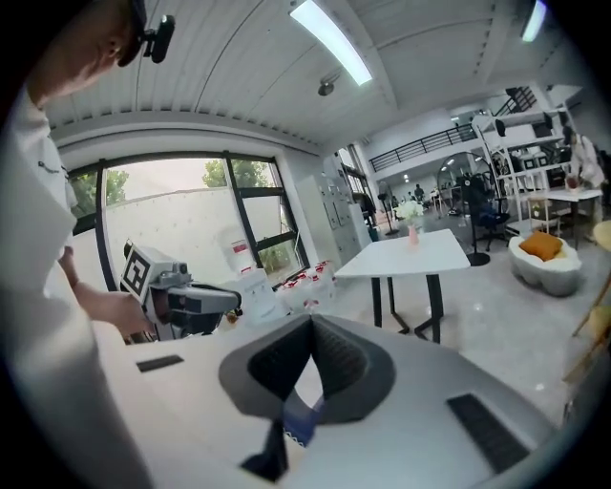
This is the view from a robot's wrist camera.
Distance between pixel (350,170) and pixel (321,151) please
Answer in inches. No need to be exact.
76 inches
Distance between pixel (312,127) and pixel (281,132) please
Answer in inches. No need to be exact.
25 inches
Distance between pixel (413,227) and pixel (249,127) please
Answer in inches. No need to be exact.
95 inches
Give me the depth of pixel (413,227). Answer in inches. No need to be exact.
34 inches
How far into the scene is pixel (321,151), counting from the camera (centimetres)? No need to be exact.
312 centimetres
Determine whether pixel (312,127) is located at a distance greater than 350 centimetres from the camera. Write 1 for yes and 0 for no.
0
